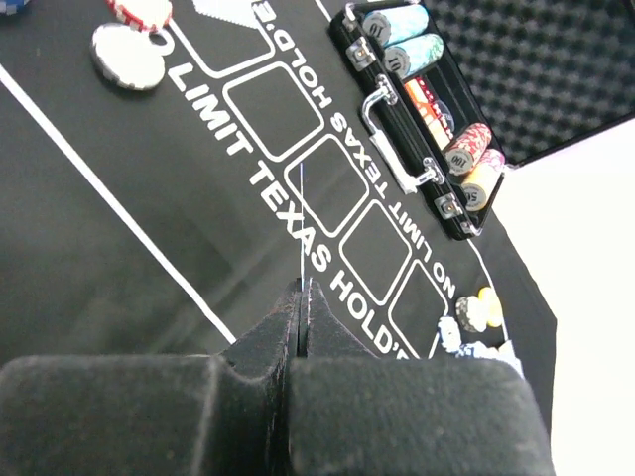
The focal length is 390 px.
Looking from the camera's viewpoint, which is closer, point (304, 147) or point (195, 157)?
point (195, 157)

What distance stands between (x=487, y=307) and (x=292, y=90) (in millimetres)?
346

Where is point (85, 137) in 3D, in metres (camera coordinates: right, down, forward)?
(-0.132, -0.058, 0.217)

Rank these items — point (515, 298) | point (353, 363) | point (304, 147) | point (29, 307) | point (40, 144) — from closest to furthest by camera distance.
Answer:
point (353, 363) → point (29, 307) → point (40, 144) → point (304, 147) → point (515, 298)

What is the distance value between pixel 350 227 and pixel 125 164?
7.62 inches

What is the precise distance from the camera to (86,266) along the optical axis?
7.81 inches

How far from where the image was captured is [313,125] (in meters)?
0.36

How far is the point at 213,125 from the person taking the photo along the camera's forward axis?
0.28 meters

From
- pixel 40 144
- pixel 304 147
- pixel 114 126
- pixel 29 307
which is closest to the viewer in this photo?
pixel 29 307

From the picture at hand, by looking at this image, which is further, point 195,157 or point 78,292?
point 195,157

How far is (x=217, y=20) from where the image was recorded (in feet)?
1.04

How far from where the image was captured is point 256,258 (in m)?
0.27

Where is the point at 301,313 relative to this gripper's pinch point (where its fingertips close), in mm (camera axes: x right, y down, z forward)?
(1, 1, -39)

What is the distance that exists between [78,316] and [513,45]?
1.946ft

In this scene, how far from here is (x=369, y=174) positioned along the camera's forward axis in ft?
1.32

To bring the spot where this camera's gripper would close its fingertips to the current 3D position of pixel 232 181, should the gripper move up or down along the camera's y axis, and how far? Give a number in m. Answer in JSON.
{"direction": "up", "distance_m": 0.061}

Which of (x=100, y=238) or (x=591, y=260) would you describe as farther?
(x=591, y=260)

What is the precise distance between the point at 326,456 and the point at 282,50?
0.39 m

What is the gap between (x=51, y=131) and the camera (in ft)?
0.68

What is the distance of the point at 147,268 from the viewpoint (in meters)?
0.22

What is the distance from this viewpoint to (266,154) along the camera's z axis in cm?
31.0

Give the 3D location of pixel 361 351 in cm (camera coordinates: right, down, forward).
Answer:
(0.9, 2.4, 8.5)

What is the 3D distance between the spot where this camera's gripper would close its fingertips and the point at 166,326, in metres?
0.11

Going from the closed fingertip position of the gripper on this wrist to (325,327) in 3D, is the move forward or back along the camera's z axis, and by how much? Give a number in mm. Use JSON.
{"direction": "back", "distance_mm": 50}

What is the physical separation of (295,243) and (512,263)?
43.9 cm

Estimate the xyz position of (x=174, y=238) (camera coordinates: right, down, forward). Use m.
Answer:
(-0.088, -0.001, 0.236)

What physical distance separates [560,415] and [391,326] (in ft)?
1.27
